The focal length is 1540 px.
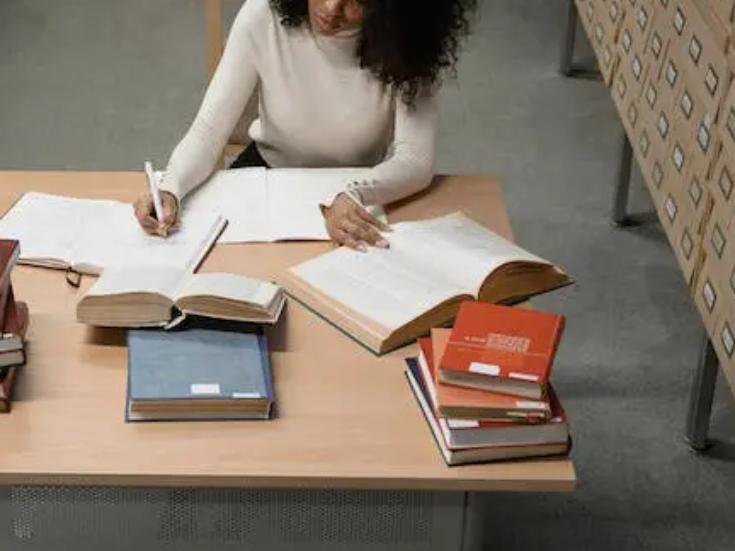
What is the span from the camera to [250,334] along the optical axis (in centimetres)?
233

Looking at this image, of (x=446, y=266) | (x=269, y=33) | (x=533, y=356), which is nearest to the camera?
(x=533, y=356)

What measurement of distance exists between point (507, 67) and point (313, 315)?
2861 millimetres

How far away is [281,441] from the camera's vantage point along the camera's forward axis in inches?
84.7

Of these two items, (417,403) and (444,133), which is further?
(444,133)

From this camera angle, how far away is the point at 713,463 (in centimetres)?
329

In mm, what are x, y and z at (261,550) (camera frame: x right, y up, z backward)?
(-165, -427, -2384)

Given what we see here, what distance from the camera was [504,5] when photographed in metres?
5.65

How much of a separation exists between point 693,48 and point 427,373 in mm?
1148

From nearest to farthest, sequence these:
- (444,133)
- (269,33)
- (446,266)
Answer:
(446,266)
(269,33)
(444,133)

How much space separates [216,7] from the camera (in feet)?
10.4

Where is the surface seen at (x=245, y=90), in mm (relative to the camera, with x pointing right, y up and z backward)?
(-234, 355, -2963)

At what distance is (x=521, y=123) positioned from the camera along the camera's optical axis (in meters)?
4.76

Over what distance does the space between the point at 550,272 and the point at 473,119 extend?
2.32 metres

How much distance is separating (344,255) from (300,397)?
38cm

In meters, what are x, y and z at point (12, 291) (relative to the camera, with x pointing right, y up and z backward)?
(-0.54, -0.02, -2.32)

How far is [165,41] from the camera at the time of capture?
5.26 metres

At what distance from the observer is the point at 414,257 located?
255 cm

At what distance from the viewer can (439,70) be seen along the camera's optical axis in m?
2.97

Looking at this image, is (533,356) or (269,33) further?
(269,33)

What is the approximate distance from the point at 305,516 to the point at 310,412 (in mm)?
223

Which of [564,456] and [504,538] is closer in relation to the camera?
[564,456]

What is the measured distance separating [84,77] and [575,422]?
91.9 inches
